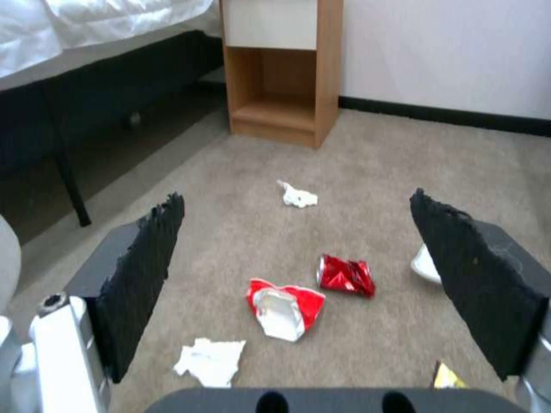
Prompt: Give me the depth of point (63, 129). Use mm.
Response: 696 mm

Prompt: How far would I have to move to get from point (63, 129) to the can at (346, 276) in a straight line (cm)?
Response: 73.8 cm

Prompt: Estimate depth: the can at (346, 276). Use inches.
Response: 22.9 in

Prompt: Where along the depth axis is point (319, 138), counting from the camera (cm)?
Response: 108.1 cm

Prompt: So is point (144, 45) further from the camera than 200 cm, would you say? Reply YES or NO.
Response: NO

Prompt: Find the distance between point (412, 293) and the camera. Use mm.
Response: 584 mm

